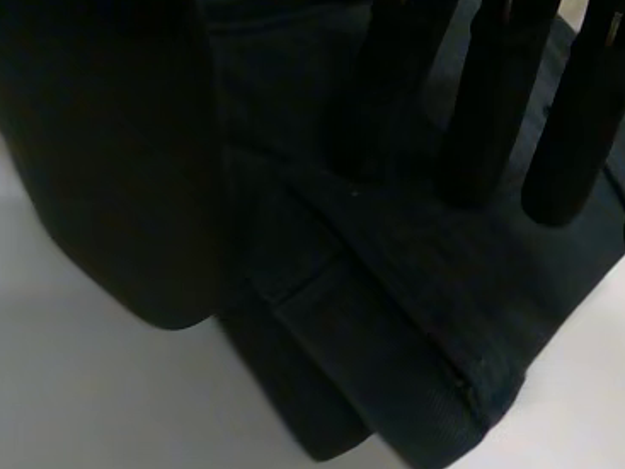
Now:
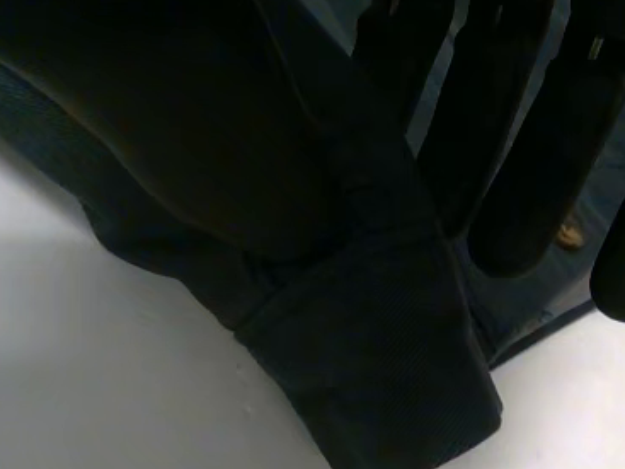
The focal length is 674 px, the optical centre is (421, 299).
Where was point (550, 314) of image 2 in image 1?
moved
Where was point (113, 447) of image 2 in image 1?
out of view
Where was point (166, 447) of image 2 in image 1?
out of view
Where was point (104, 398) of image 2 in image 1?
out of view
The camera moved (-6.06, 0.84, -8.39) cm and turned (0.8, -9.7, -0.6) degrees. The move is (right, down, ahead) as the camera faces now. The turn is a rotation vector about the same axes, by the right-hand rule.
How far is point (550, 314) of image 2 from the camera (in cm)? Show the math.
Same point in image 1: it moved, so can't triangulate
Depth by eye ≈ 21.4 cm
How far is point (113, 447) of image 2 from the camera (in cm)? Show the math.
Same point in image 1: out of view, so can't triangulate
Depth by eye ≈ 11.3 cm
